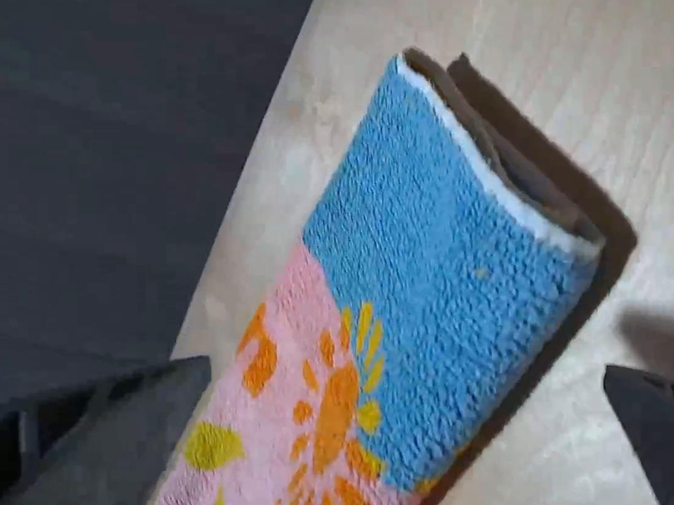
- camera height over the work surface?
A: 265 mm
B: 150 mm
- B
